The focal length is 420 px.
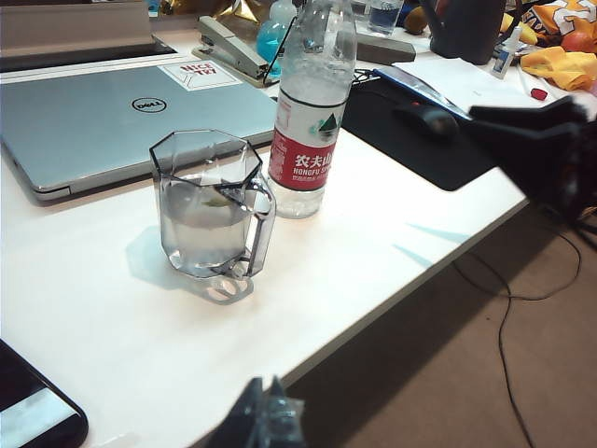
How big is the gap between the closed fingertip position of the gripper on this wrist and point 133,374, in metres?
0.227

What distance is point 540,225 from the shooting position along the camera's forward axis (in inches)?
73.78

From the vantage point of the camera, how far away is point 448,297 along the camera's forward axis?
143.9 centimetres

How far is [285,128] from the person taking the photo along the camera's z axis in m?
0.382

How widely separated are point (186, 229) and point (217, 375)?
10.8cm

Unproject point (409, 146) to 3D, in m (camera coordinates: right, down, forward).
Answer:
(0.147, -0.113, 0.603)

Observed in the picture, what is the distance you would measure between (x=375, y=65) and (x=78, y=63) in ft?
1.734

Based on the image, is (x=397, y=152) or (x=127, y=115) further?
(x=397, y=152)

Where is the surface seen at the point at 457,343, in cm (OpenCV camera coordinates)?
(46.1, 36.2, 129.7)

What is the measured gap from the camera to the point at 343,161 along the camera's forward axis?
54.6 cm

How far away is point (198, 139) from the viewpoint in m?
0.343

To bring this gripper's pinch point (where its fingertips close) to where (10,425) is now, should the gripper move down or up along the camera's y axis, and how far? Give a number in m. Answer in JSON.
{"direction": "down", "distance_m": 0.075}

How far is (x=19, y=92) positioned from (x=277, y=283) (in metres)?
0.394

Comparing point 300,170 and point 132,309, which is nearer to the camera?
point 132,309

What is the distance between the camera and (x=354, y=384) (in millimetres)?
1133

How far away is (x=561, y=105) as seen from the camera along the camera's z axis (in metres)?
0.328

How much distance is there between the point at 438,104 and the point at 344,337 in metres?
0.496

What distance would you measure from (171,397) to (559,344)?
4.717 ft

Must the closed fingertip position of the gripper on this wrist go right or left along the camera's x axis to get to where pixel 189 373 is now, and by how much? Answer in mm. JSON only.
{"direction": "left", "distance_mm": 71}

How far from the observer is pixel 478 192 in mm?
542

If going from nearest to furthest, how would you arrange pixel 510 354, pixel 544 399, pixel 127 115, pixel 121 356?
pixel 121 356, pixel 127 115, pixel 544 399, pixel 510 354

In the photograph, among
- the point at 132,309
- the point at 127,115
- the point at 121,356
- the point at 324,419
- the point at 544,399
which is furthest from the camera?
the point at 544,399

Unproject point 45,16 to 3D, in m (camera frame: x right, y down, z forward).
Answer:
(-0.392, -0.313, 0.634)

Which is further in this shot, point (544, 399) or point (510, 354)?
point (510, 354)

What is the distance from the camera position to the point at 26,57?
2.060 feet

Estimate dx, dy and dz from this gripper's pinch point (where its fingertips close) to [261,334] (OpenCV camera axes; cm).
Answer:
(-2.5, 4.6, 23.1)

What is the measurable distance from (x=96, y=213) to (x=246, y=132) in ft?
0.658
